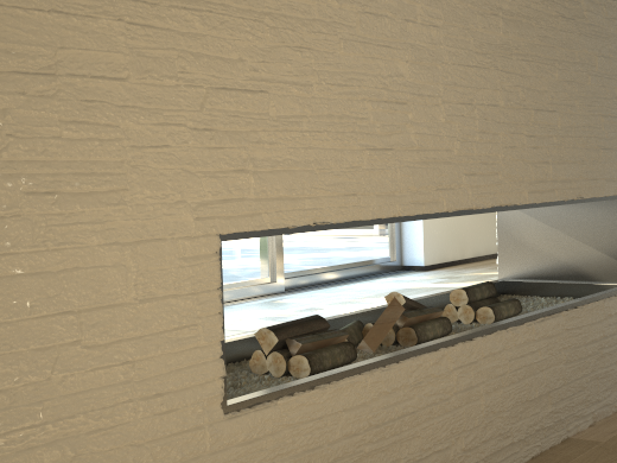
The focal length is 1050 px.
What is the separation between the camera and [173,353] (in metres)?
2.31

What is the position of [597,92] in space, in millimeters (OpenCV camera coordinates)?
(1147, -554, 4083)

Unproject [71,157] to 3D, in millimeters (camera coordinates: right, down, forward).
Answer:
(-454, -144, 2081)

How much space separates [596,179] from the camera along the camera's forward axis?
13.4 feet

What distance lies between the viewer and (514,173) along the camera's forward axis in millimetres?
3516

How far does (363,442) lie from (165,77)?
3.78ft

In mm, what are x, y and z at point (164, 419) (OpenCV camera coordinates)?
(-301, 396, 2280)

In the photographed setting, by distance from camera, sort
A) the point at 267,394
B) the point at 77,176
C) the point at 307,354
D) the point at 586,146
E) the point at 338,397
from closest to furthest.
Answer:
the point at 77,176 < the point at 267,394 < the point at 338,397 < the point at 307,354 < the point at 586,146

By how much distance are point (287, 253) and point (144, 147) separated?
7050 millimetres

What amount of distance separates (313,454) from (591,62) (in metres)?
2.13

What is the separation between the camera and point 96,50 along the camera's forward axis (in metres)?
2.12

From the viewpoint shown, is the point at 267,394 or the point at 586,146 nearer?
the point at 267,394

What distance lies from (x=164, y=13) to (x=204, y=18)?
12 cm

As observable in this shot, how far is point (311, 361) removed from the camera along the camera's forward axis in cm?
307

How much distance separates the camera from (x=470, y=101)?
3281mm

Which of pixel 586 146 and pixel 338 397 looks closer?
pixel 338 397

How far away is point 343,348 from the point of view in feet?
10.5

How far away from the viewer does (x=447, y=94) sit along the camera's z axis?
3178mm

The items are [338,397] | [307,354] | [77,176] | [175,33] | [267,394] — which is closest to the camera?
[77,176]

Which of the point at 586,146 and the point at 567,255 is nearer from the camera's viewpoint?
the point at 586,146

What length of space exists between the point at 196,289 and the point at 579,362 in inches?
81.6

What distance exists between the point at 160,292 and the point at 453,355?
4.03 feet

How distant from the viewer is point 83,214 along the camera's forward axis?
82.9 inches
